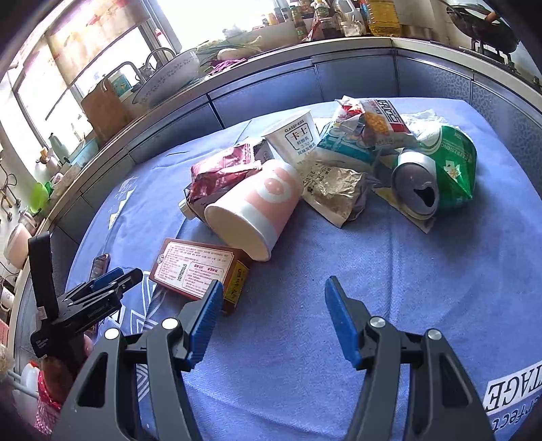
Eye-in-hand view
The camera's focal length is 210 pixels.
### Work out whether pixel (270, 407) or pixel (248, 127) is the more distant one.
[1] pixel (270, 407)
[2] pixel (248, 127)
2

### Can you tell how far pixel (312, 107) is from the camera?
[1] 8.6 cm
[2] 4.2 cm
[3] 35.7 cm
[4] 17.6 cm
3

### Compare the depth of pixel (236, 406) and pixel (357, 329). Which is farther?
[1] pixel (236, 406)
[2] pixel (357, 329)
1

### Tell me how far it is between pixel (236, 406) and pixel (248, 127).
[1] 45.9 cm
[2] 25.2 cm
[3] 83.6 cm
1

